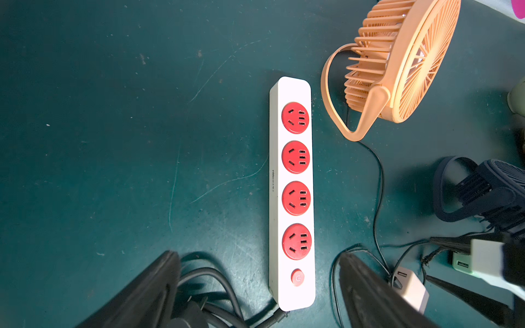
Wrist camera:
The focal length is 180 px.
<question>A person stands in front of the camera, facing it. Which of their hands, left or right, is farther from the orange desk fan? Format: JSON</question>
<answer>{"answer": "right"}</answer>
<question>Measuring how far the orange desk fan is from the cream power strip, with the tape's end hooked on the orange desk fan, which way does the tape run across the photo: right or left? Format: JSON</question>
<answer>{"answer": "left"}</answer>
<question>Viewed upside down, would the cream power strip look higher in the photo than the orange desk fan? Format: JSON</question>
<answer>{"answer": "yes"}</answer>
